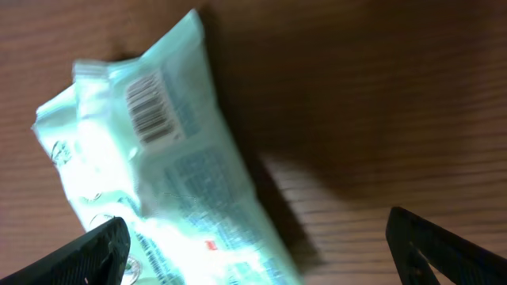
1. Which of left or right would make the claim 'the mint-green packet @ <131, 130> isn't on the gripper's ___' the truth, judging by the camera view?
right
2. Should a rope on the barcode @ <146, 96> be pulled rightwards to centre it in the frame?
yes
